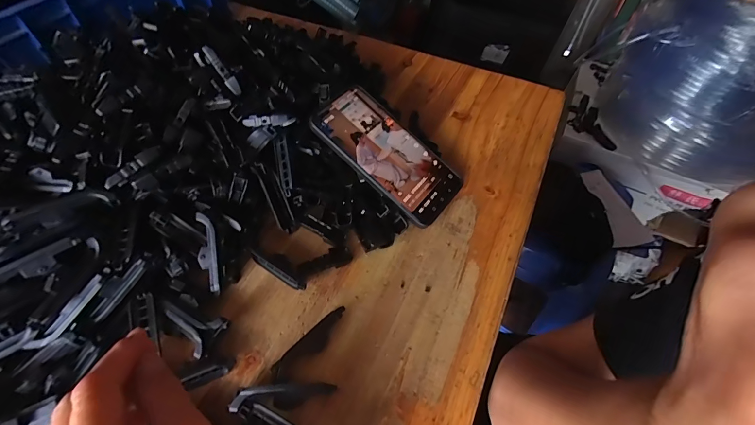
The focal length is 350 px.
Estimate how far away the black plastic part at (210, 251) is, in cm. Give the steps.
Opposite edges: (201, 212), (218, 293)
Real span across the line of sight: about 7.3 cm
Span in the image = sqrt((218 - 201)^2 + (293 - 212)^2) = 83 px
Depth = focal length * real span / span in the image = 350 * 7.3 / 83 = 30.8 cm
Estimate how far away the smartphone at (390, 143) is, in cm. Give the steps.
Opposite edges: (328, 102), (445, 208)
Real span across the line of sight: about 16.6 cm
Span in the image = sqrt((445 - 328)^2 + (208 - 102)^2) = 158 px
Depth = focal length * real span / span in the image = 350 * 16.6 / 158 = 36.8 cm
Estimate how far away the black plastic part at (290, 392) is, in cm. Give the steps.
Opposite edges: (228, 406), (335, 385)
Real span across the line of sight: about 8.0 cm
Span in the image = sqrt((335 - 228)^2 + (406 - 385)^2) = 109 px
Depth = focal length * real span / span in the image = 350 * 8.0 / 109 = 25.7 cm
